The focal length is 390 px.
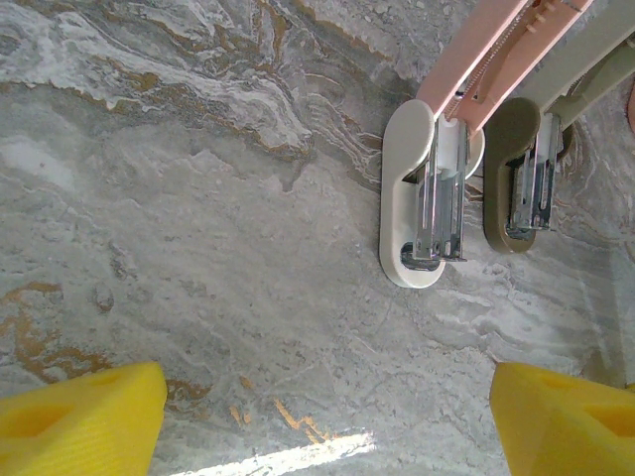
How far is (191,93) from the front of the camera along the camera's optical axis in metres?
0.12

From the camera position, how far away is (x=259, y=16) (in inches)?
5.09

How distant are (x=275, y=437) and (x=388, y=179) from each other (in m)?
0.10

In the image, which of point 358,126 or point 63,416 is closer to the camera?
point 63,416

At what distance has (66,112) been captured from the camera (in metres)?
0.10

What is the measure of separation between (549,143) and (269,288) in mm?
134

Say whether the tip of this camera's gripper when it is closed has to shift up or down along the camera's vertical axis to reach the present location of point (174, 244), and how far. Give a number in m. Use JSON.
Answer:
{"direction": "up", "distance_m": 0.033}

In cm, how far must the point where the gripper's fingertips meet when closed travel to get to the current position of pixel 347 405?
4.9

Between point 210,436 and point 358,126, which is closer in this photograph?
point 210,436

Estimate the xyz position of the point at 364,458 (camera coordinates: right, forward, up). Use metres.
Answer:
(0.015, 0.137, -0.078)

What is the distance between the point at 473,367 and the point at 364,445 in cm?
6.0

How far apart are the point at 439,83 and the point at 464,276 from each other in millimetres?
81

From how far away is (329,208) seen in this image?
0.14 meters

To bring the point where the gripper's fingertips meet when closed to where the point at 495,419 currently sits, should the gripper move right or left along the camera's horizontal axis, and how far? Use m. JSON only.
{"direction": "right", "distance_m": 0.040}

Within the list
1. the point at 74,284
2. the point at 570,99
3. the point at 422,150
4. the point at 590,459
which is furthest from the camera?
the point at 570,99

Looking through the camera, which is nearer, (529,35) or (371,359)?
(529,35)

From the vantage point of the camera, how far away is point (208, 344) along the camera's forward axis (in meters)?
0.12

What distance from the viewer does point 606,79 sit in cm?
15.3

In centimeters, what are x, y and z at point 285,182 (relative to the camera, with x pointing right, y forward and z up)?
(-1.2, 13.0, 1.9)

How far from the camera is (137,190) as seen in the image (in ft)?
0.35

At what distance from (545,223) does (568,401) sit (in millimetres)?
117

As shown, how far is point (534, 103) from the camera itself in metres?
0.16

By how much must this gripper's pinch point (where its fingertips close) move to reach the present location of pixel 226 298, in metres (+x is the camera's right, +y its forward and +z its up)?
(-0.030, 0.025, 0.017)

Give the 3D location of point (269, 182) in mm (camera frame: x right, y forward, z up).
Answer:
(-17, 127, 18)

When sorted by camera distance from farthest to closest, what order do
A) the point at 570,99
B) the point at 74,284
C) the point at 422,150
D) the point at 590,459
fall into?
1. the point at 570,99
2. the point at 422,150
3. the point at 74,284
4. the point at 590,459

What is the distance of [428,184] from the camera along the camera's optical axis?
0.14 m

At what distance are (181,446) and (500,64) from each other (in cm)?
15.4
